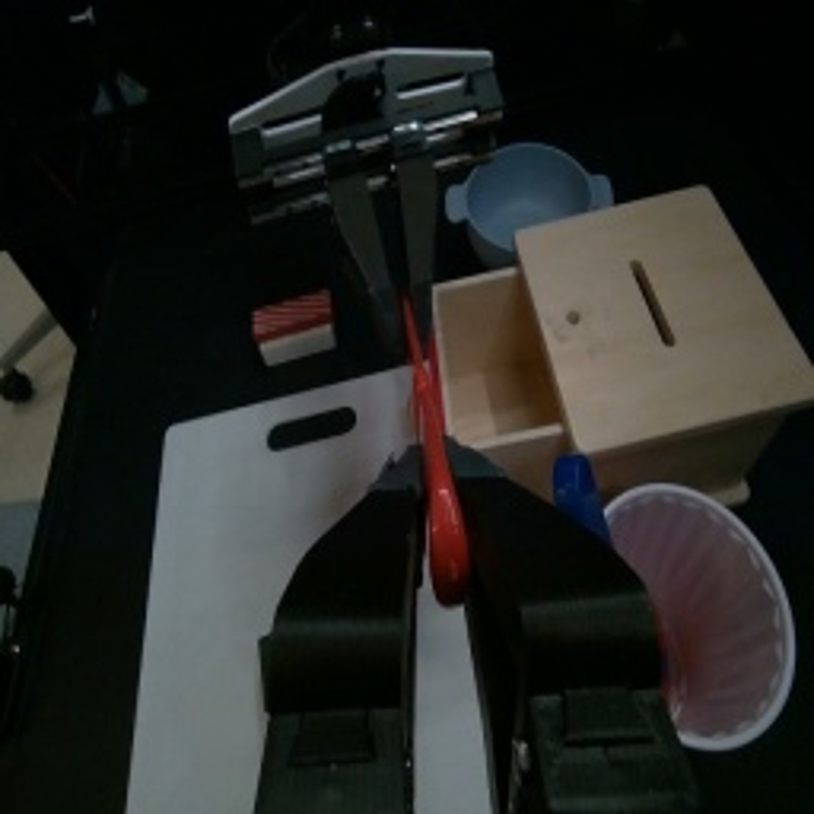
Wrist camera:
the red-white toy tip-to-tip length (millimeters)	75
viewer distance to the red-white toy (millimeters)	481
